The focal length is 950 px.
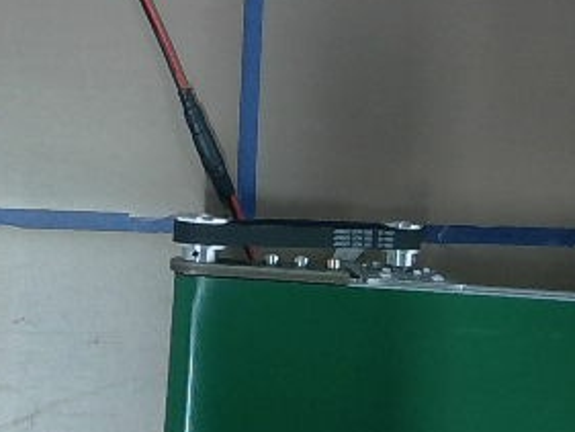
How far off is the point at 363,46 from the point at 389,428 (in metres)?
0.20

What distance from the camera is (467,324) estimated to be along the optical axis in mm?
447

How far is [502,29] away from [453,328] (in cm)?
16.7

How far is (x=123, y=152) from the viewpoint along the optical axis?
49.3 centimetres

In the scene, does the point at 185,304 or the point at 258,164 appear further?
the point at 258,164

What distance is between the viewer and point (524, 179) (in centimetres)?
51.8

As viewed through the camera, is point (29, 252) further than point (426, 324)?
Yes

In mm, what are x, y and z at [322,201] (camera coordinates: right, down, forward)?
(18, -8, 507)

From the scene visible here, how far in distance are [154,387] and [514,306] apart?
0.19 metres

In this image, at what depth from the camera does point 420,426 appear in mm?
449

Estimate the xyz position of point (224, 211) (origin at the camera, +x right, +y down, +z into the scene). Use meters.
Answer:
(-0.034, -0.002, 0.502)

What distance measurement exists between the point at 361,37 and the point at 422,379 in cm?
17.9

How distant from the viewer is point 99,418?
50.6 centimetres

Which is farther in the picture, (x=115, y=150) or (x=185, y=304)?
(x=115, y=150)

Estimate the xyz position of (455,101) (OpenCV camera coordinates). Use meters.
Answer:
(0.088, -0.061, 0.510)

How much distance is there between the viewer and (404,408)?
17.61 inches

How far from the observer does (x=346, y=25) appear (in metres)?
0.50

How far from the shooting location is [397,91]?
50.6cm

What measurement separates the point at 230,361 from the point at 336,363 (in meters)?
0.05

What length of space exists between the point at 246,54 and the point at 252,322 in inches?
5.76

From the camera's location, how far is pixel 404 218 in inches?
20.19
